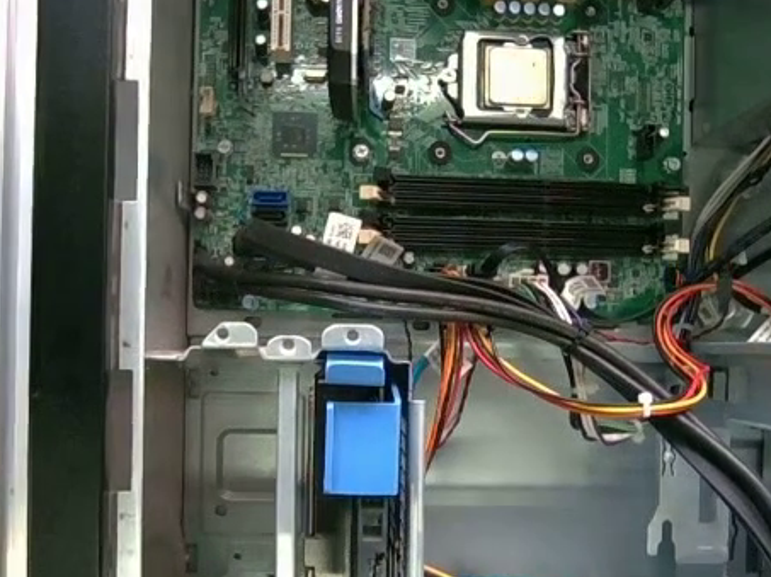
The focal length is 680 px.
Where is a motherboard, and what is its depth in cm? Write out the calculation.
Location: (429, 102)
Endpoints: (196, 125), (683, 125)
Size in pixels = 683 − 196 = 487 px
Real size ≈ 24.3 cm
Depth = focal length × real size / size in pixels = 680 × 24.3 / 487 = 33.9 cm
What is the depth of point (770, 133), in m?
0.33
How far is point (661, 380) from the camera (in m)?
0.33
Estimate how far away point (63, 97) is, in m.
0.17
